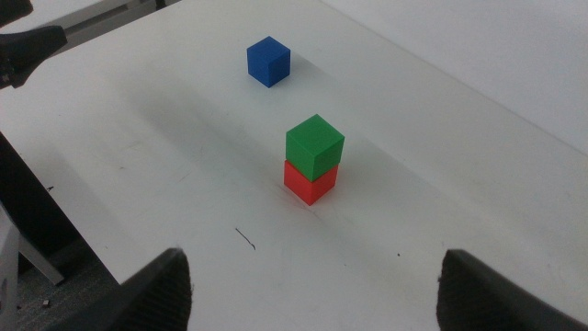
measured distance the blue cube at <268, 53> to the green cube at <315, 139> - 22.8 centimeters
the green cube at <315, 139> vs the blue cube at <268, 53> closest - the green cube
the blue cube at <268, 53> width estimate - 7.6 centimeters
